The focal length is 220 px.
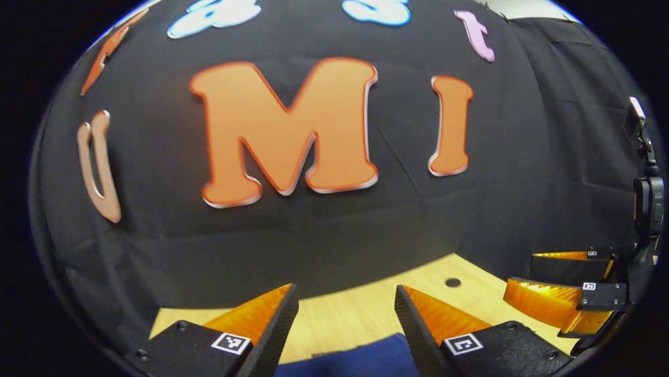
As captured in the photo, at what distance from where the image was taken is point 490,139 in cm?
57.2

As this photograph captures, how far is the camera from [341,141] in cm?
39.6

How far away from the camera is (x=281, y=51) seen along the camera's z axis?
0.291m

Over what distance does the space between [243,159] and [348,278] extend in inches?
17.73

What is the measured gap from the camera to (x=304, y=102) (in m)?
0.342

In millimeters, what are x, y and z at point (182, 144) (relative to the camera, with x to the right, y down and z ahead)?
(-273, -93, 309)

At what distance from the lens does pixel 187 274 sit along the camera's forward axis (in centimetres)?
39.2

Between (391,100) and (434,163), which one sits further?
(434,163)

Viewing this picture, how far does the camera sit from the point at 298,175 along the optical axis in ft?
1.276

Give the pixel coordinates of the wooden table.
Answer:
[354, 318]

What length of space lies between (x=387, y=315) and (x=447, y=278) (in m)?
0.270

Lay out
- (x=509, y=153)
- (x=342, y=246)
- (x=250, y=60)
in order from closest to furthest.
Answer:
(x=250, y=60)
(x=342, y=246)
(x=509, y=153)

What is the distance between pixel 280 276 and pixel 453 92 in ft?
2.285

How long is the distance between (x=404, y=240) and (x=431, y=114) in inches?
15.83

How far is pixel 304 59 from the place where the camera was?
310mm

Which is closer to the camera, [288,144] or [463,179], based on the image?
[288,144]

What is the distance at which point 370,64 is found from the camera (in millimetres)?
356

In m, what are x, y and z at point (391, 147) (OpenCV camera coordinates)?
(0.122, -0.101, 0.443)
